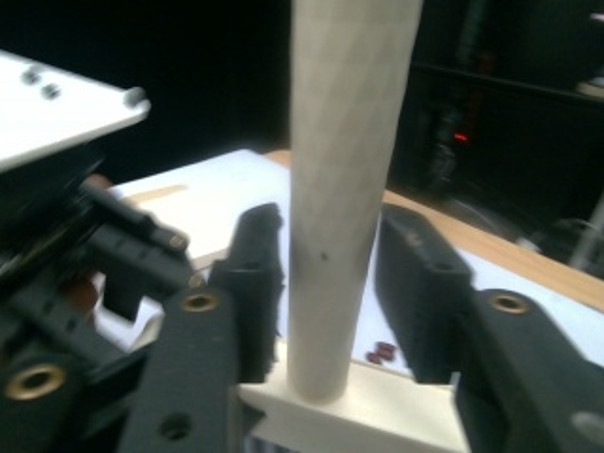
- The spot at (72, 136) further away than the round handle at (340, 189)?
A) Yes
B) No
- A)
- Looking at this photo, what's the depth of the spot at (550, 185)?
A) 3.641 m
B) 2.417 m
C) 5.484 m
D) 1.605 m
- D)
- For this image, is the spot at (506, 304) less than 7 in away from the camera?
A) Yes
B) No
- A)
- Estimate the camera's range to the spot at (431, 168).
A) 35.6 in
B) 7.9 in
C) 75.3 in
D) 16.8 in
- C)
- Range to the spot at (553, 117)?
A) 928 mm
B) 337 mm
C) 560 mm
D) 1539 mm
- D)
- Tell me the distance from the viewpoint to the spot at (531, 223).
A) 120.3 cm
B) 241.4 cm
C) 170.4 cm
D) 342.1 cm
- C)
